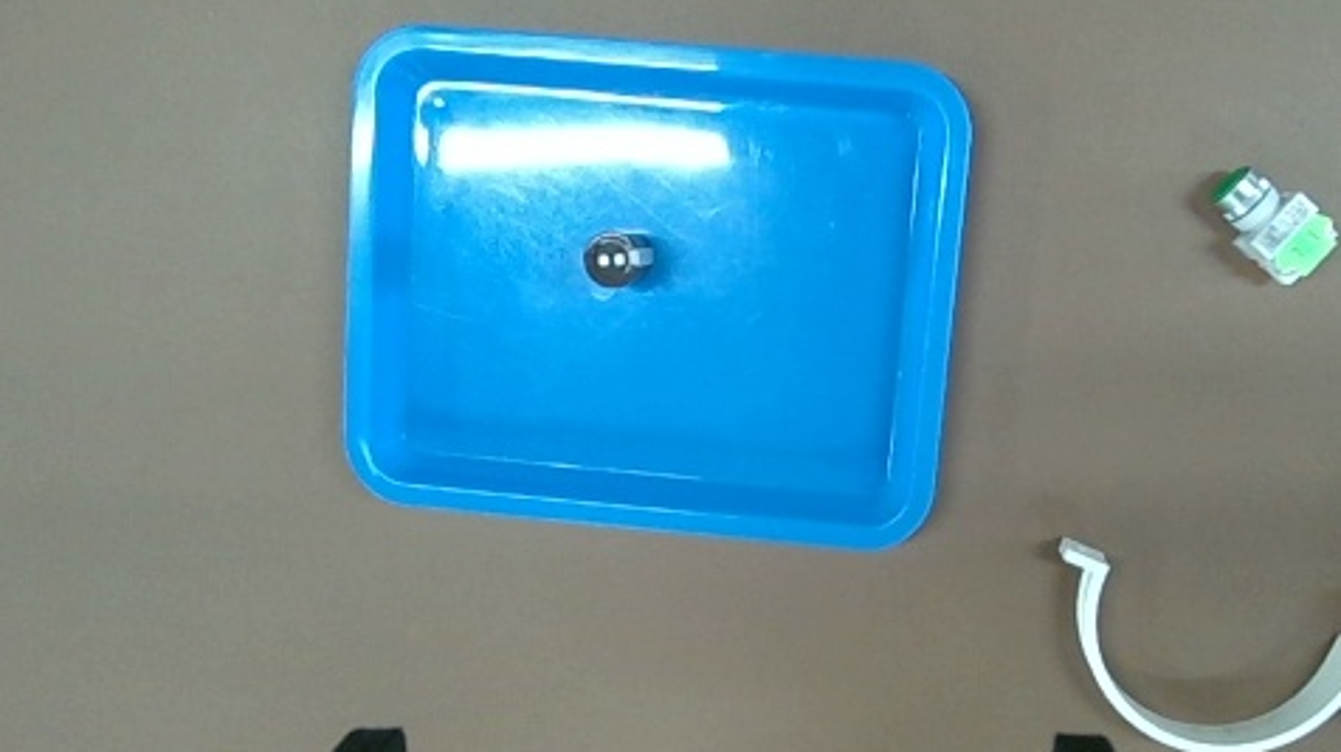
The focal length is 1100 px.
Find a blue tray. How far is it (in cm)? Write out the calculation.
Position in the image: (747, 387)
Opposite edges: (352, 259), (949, 311)
Size in the image = sqrt((949 - 352)^2 + (311 - 259)^2) = 599 px
True size ≈ 33.0 cm
Distance from the camera = focal length * true size / size in the image = 1100 * 33.0 / 599 = 60.6 cm
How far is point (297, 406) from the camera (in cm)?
64.2
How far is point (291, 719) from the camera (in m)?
0.671
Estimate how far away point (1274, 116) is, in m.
0.593
